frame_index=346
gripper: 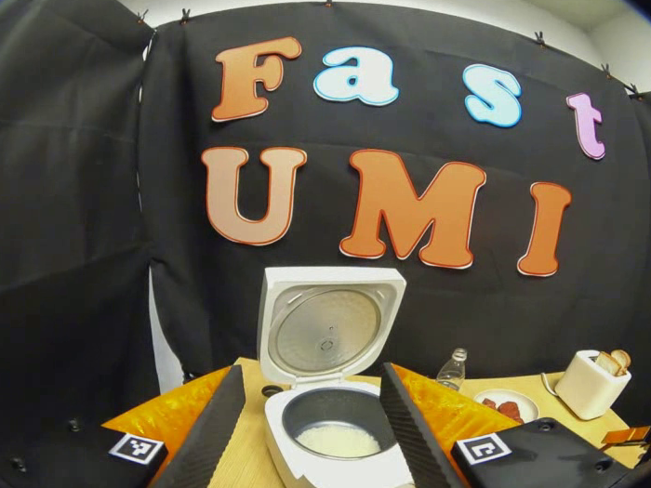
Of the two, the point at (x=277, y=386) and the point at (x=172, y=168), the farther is the point at (x=172, y=168).
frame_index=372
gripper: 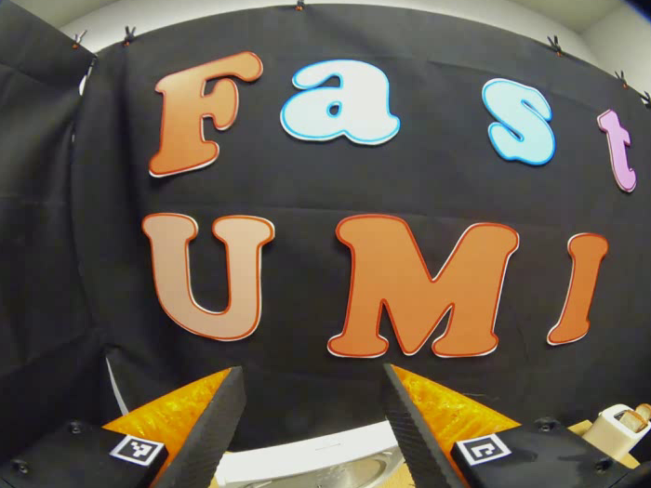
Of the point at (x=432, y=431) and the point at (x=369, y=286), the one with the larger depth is the point at (x=369, y=286).
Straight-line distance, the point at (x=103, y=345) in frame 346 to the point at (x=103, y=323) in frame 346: 3.0 inches.
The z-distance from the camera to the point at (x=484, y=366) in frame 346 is 30.3 inches.
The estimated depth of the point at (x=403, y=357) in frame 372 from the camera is 21.9 inches.
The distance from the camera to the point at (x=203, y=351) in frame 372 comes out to 24.0 inches.
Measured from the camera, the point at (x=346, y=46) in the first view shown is 27.9 inches away.
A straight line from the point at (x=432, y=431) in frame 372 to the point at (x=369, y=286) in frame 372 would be 18.7 inches long.
